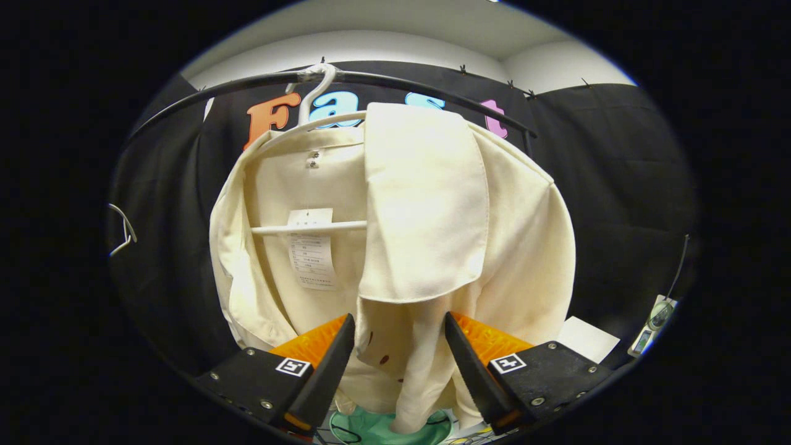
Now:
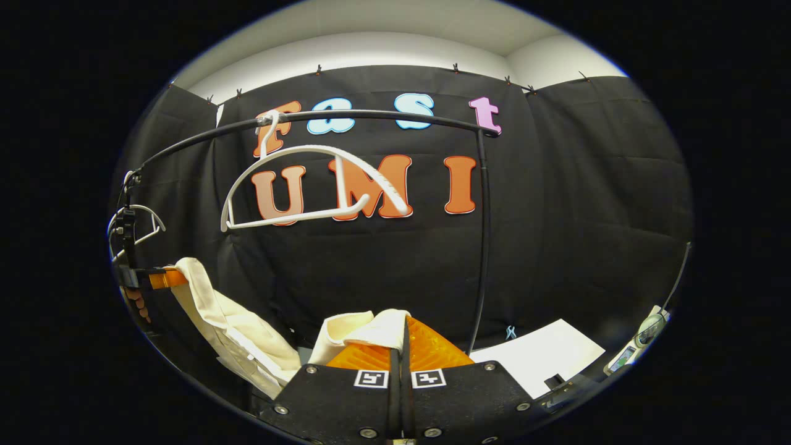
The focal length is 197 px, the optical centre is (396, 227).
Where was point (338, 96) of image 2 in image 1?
[344, 90]
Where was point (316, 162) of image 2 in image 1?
hidden
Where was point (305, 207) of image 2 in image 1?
hidden
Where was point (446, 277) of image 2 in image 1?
hidden
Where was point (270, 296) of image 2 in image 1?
hidden
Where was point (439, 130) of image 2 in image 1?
hidden
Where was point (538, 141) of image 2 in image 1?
[540, 145]
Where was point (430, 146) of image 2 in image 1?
hidden
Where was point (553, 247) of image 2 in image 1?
hidden
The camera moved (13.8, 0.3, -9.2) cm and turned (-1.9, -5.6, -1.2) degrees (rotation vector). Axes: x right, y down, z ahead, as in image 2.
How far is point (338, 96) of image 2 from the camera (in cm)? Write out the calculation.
In image 1: (344, 90)
Lens distortion: too large to triangulate
Estimated depth ~ 79.9 cm
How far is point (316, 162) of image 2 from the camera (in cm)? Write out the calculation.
In image 1: hidden, so can't triangulate
Estimated depth ~ 85.1 cm
